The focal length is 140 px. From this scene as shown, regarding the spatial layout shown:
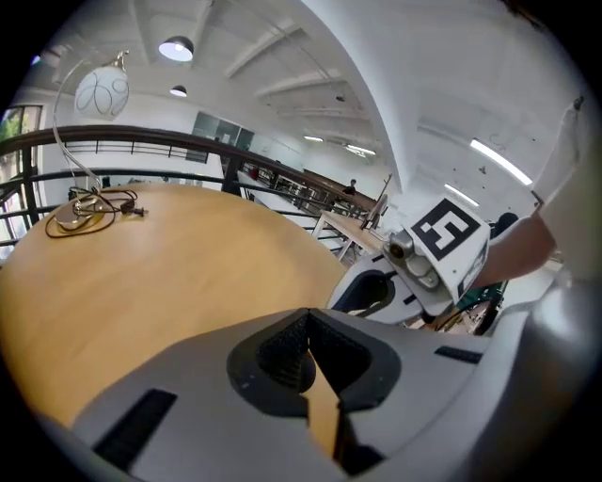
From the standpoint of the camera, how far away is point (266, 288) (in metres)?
0.285

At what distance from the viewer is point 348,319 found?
88 mm

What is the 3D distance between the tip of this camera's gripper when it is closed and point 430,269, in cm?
12.0

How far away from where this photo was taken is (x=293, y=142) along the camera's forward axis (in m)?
5.795

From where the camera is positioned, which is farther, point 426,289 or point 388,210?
point 388,210

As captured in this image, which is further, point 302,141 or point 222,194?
point 302,141

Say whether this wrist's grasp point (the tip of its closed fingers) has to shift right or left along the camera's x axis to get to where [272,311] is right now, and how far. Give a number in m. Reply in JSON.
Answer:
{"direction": "left", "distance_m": 0.066}

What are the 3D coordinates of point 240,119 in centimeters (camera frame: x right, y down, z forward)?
(-235.3, -452.7, 406.0)

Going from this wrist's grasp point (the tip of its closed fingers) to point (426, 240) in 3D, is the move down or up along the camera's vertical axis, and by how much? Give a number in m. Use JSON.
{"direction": "up", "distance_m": 0.053}

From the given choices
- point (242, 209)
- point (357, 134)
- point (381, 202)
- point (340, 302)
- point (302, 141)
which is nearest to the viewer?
point (340, 302)

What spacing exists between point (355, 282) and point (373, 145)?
601.5 cm

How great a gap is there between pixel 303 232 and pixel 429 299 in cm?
56.5

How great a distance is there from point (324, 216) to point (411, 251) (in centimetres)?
124.2

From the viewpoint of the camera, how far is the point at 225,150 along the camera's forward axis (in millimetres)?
721

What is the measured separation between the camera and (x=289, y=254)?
1.441 ft

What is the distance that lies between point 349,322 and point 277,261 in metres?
0.316

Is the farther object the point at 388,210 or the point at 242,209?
the point at 388,210

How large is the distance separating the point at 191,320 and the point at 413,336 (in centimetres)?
25.5

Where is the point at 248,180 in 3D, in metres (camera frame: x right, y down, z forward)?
(-2.164, -2.384, 5.158)

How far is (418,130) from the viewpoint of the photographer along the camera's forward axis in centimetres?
243.5

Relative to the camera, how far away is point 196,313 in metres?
0.174

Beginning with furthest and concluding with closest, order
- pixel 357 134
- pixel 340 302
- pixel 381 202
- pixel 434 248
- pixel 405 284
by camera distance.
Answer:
pixel 357 134, pixel 381 202, pixel 340 302, pixel 405 284, pixel 434 248

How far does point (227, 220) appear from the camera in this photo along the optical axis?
1.481 feet

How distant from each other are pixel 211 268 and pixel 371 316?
0.293 metres

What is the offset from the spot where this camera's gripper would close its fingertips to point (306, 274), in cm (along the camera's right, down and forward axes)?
(-0.1, 4.1, 27.6)

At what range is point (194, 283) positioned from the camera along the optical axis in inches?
8.35

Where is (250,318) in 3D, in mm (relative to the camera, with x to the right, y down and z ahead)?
(-89, 131, 212)
